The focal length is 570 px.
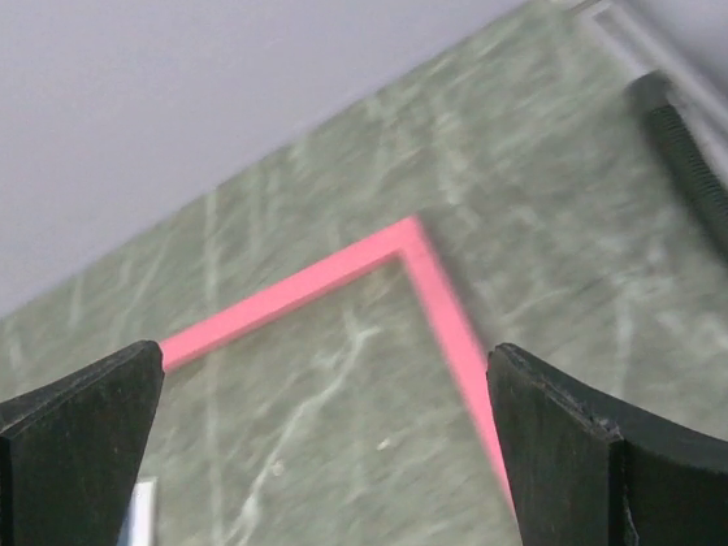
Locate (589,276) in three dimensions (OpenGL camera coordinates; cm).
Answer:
(14.2, -0.2, -36.0)

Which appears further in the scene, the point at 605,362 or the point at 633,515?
the point at 605,362

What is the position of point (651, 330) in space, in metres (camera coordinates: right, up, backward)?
(0.169, -0.034, -0.335)

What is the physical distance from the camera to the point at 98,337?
48.3 centimetres

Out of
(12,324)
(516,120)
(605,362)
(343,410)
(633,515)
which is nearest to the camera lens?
(633,515)

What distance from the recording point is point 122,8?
1.146ft

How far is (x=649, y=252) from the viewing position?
35.3 centimetres

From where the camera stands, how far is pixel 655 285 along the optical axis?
1.129 ft

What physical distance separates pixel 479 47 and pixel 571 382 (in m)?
0.41

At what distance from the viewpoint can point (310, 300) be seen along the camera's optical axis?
1.380 ft

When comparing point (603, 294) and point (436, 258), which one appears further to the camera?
point (436, 258)

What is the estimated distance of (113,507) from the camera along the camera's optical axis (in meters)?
0.12

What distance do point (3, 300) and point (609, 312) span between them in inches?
20.63

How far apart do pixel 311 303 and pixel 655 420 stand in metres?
0.34

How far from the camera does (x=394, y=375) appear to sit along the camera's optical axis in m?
0.38

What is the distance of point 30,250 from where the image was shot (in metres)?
0.49

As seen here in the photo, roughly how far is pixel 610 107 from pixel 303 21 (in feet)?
0.74

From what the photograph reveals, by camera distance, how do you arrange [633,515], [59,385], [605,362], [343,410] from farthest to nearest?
[343,410]
[605,362]
[59,385]
[633,515]

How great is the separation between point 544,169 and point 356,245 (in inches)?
5.55

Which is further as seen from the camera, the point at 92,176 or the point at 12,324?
the point at 12,324

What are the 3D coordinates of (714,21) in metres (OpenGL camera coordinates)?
(0.224, 0.161, -0.368)

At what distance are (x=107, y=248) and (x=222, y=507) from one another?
0.879ft

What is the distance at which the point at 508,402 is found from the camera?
13.1 centimetres
